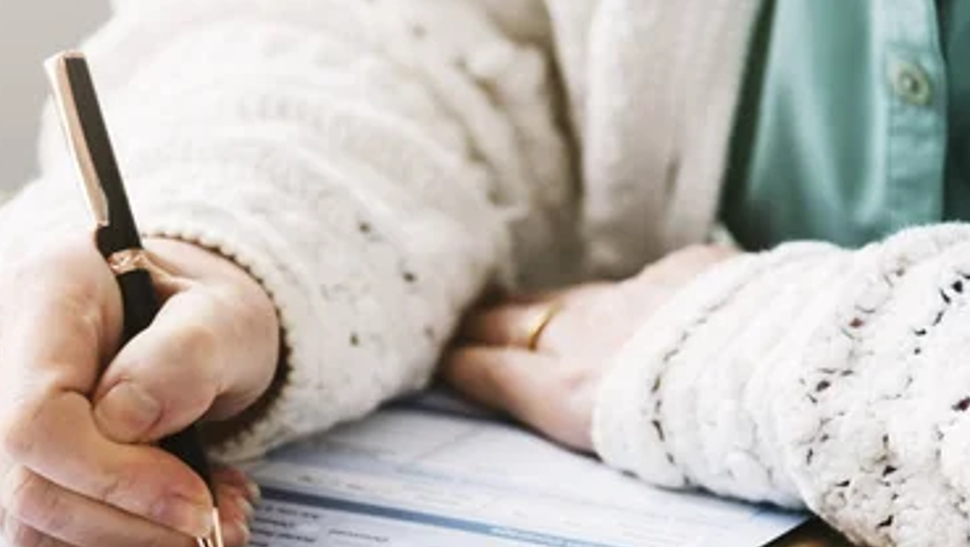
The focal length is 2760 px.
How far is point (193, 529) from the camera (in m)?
0.631
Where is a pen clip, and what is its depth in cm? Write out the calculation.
Pixel: (77, 132)
Opposite edges: (56, 56), (101, 224)
Span in pixels = √((101 - 56)² + (224 - 56)²) = 174 px
Actual span ≈ 4.2 cm
Distance from the camera = focal length × actual span / span in pixels = 2760 × 4.2 / 174 = 66.6 cm
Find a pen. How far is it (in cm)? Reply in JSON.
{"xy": [124, 248], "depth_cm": 66.7}
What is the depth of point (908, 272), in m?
0.639
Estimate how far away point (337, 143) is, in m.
0.758
